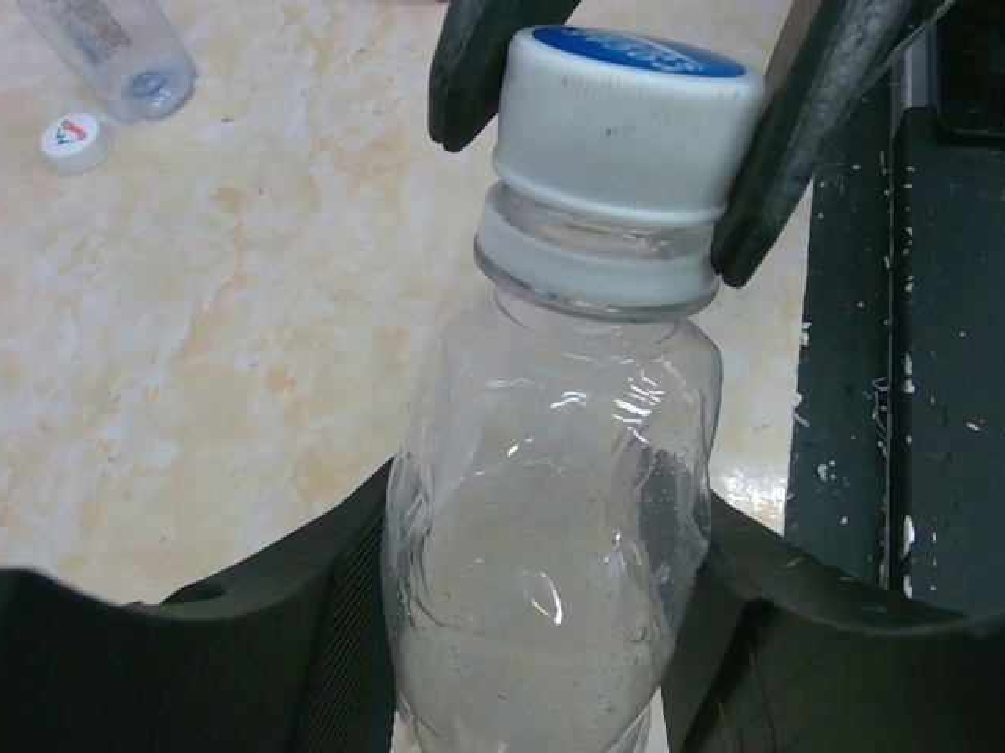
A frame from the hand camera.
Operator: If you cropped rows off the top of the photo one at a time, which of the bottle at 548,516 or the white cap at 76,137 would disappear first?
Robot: the white cap
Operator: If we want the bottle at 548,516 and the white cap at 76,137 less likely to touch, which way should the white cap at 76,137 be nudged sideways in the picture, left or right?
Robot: left
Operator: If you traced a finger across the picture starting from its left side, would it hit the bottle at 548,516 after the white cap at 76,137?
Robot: yes
